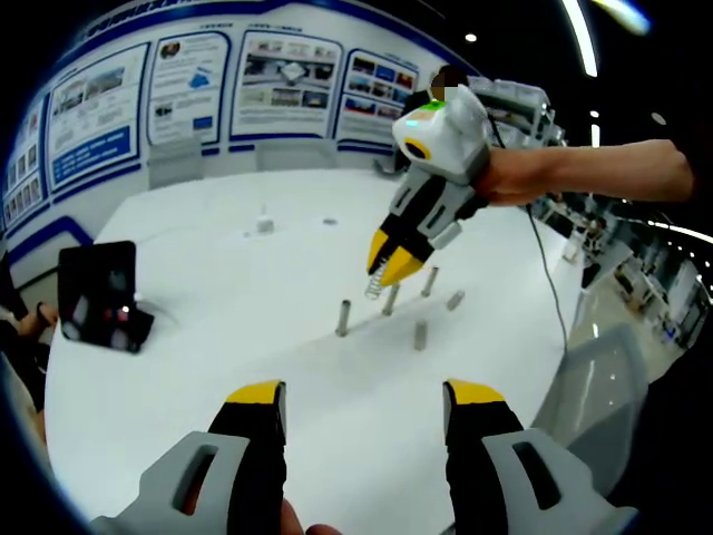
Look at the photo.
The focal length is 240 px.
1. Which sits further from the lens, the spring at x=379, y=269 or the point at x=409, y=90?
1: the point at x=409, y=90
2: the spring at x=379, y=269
1
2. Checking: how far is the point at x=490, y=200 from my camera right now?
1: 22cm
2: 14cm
1
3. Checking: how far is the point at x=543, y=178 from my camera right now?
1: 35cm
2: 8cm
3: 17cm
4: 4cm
3
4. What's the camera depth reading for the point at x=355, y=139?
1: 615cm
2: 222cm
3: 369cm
2
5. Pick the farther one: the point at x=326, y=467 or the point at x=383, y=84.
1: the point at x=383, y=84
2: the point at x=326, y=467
1
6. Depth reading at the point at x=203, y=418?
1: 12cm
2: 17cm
2
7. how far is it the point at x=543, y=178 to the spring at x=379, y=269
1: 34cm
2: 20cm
2
